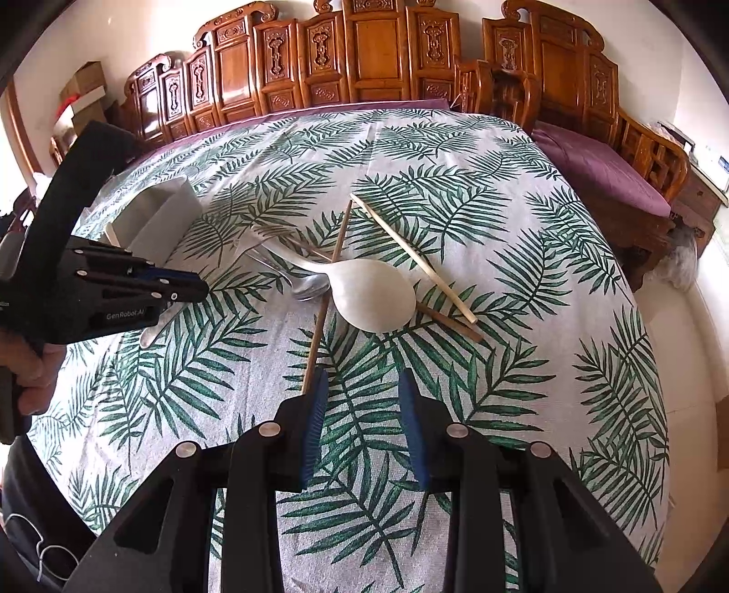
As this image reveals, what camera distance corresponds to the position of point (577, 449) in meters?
0.122

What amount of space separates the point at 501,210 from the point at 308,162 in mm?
266

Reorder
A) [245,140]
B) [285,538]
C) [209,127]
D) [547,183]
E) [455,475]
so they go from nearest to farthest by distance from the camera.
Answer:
[455,475], [285,538], [547,183], [245,140], [209,127]

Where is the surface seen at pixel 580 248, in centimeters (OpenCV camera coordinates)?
(22.4, -6.1, 22.1)

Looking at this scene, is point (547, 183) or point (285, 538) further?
point (547, 183)

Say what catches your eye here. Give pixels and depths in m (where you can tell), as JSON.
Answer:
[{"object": "white spoon", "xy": [374, 297], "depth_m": 0.173}, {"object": "brown chopstick", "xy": [319, 329], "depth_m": 0.193}, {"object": "purple-cushioned bench", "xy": [606, 169]}, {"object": "tray", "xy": [155, 215], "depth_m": 0.235}]

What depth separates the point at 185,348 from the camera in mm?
194

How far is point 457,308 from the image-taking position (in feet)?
0.639

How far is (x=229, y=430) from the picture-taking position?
154mm

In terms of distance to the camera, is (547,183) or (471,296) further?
(547,183)

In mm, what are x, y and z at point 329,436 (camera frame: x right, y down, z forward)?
(-19, 75, 150)

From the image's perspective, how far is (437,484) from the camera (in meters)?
0.064

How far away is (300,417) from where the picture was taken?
0.087 meters

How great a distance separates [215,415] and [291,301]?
4.04 inches

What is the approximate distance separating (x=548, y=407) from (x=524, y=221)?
19.2cm

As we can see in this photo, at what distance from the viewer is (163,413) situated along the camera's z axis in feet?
0.529

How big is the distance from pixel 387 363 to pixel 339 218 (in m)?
0.159

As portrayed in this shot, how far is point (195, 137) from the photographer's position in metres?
1.052
